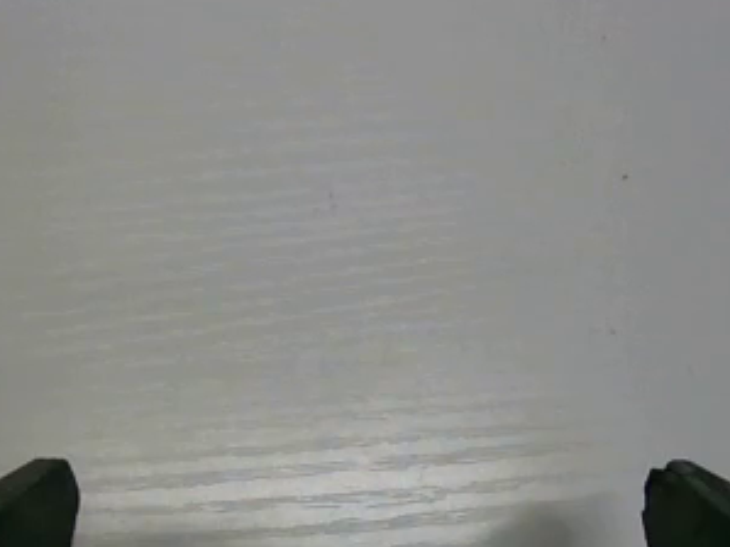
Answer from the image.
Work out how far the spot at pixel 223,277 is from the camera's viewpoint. 0.169m
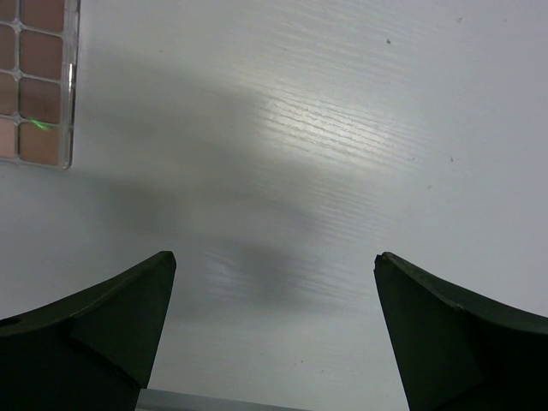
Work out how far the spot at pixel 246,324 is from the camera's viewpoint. 0.209m
